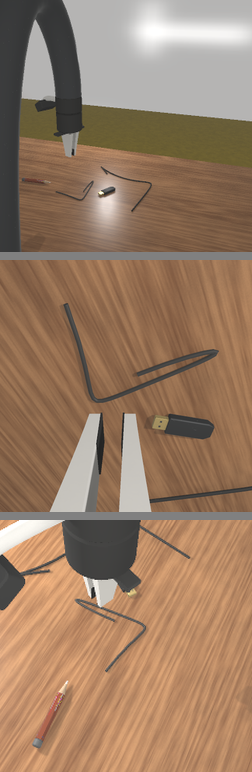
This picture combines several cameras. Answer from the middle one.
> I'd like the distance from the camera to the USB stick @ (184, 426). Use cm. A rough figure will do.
27 centimetres.
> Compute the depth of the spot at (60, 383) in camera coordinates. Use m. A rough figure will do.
0.26 metres.
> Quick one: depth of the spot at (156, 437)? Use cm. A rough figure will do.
29 centimetres.
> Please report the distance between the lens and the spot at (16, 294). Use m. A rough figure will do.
0.22 metres.
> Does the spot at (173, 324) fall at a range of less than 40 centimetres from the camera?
Yes.
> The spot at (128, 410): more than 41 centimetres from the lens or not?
No.
